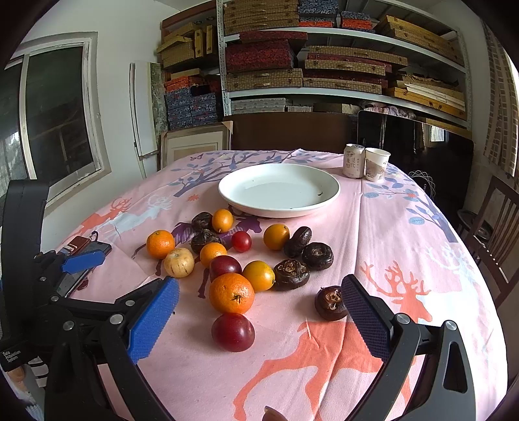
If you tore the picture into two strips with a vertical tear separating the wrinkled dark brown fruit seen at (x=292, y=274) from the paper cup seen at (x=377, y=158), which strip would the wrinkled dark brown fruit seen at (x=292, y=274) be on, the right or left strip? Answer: left
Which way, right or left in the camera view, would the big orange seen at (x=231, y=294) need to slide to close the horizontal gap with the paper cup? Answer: right
